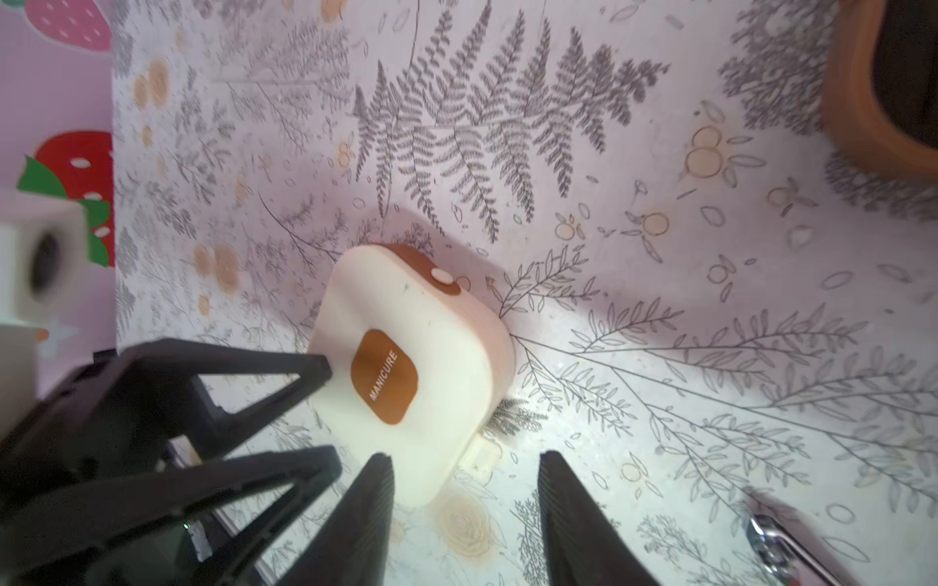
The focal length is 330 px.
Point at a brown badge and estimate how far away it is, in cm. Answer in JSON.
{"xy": [382, 367], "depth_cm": 16.3}
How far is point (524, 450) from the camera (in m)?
0.164
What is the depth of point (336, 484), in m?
0.242
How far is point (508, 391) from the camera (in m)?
0.165
